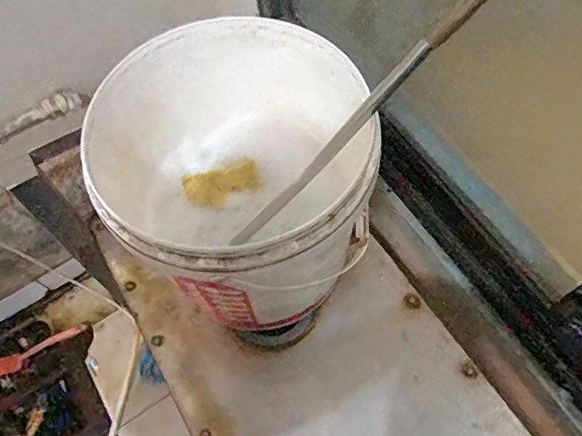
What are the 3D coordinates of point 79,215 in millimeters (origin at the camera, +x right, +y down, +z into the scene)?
(-525, -8, 1304)

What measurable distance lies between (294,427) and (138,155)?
43.2 centimetres

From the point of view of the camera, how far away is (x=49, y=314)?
1525 millimetres

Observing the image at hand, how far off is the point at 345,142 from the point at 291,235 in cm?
13.6

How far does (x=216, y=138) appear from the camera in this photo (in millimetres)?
757

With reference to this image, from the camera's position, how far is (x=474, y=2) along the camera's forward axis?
0.432 m

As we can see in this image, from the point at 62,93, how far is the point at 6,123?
0.398ft

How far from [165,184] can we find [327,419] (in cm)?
40.7

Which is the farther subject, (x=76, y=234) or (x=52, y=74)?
(x=76, y=234)

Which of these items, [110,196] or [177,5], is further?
[177,5]

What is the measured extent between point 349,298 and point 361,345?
0.227 ft

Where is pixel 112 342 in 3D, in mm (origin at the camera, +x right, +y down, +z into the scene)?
(-500, 348, 1484)

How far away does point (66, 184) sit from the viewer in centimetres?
122.0

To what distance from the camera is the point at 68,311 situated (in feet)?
5.048

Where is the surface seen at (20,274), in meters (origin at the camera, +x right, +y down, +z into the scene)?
(-0.701, 0.144, 1.371)

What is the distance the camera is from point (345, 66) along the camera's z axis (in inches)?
24.43

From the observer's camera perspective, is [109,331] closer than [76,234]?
No

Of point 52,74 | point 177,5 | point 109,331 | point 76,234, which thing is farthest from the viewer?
point 109,331

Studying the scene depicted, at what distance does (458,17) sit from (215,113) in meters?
0.382

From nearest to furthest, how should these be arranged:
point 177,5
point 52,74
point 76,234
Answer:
point 52,74
point 177,5
point 76,234

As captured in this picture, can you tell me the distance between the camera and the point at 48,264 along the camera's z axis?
4.625ft

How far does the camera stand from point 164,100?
682 mm

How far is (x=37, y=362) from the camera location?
1.498m
